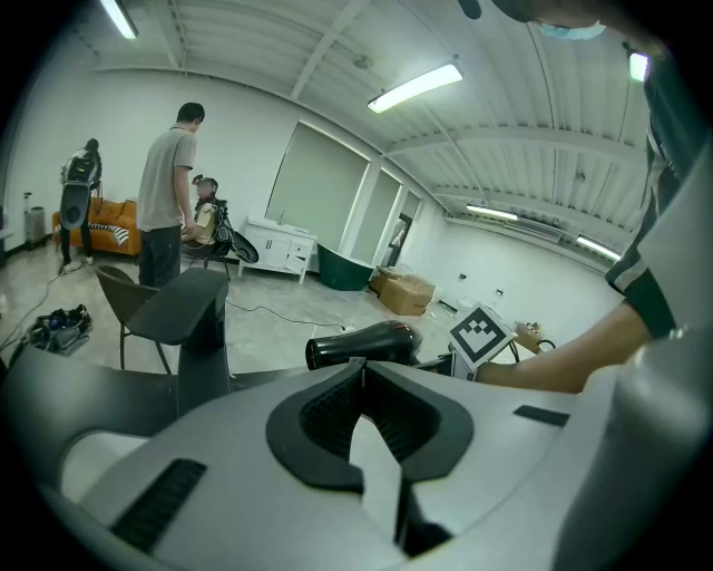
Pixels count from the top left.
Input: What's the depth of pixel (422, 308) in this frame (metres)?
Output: About 3.09 m.
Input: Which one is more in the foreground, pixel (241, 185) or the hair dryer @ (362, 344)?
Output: The hair dryer @ (362, 344).
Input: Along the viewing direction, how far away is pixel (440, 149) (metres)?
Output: About 2.22 m.
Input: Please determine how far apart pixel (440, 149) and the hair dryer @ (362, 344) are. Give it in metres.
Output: About 3.35 m.
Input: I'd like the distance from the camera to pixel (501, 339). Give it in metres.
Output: About 0.15 m.
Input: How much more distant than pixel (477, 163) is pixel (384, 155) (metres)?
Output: About 0.67 m.
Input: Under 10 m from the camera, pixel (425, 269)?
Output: Yes.
